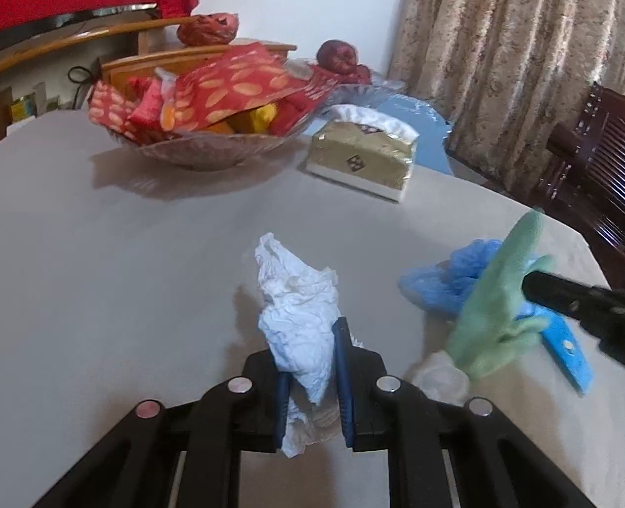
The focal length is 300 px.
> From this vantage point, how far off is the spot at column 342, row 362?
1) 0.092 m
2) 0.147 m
1
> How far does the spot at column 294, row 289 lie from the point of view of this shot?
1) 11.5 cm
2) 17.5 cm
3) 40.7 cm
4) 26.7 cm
1
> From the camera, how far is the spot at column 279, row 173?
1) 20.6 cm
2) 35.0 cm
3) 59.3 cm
2
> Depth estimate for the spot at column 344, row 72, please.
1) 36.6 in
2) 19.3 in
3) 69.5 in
2
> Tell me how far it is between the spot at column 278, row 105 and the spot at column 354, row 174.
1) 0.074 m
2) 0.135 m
2
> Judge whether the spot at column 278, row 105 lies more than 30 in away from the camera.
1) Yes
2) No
2
